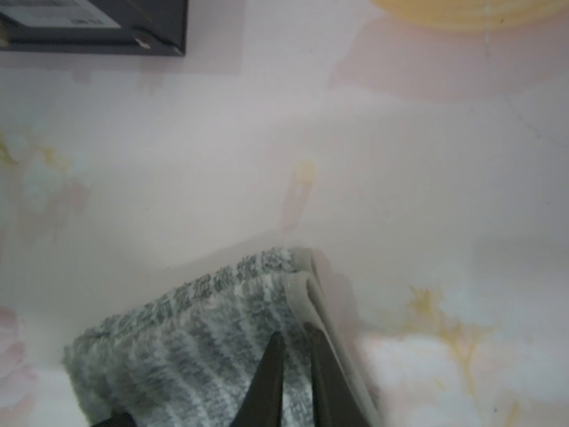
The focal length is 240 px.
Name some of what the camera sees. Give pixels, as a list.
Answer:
- dishcloth (186, 333)

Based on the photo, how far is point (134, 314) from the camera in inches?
5.39

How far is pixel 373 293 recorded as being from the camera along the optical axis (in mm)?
114

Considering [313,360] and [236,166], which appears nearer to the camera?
[313,360]

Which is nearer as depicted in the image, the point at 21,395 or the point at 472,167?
the point at 472,167

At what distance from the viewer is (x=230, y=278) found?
0.400ft

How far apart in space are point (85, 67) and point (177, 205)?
0.291 feet

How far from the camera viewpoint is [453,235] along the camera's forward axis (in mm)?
105

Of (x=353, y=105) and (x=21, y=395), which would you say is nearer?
(x=353, y=105)

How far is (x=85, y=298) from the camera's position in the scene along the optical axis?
147 mm

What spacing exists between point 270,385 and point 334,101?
107 mm

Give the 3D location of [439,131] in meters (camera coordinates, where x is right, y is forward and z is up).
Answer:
(0.070, 0.103, 0.034)

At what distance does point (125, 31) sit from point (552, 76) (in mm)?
185

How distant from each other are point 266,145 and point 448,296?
0.358ft

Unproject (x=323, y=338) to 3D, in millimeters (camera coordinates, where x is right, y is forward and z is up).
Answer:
(14, 89, -43)

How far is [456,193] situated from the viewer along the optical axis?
0.104 m

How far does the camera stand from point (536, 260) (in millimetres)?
100

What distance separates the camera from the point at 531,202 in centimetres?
9.8
